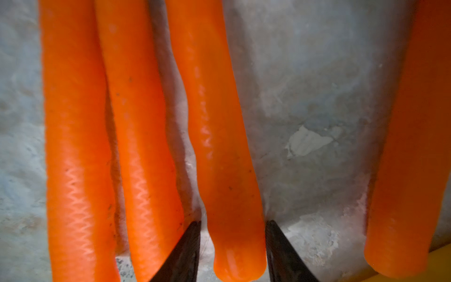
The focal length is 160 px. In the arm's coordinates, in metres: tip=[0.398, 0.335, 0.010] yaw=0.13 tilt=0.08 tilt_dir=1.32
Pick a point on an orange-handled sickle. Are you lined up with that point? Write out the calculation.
Orange-handled sickle: pixel (415, 161)
Spot straight below the gripper: (230, 229)
Error right in the image ≈ 0.077 m
Error up in the image ≈ 0.049 m
Image right, in the arm's axes = (cos(yaw), sin(yaw)) = (cos(0.13), sin(0.13)) = (0.992, 0.130)
Image up, in the arm's axes = (-sin(yaw), cos(yaw)) = (-0.130, 0.992)
Move = error right × image right + error up × image up = 0.077 × (0.992, 0.130) + 0.049 × (-0.130, 0.992) = (0.070, 0.059) m
Goal = tip + move = (0.398, 0.335) + (0.070, 0.059) = (0.468, 0.394) m
Distance to move = √(0.070² + 0.059²) = 0.092 m
Lined up (within 0.02 m)? 0.092 ≥ 0.02, so no
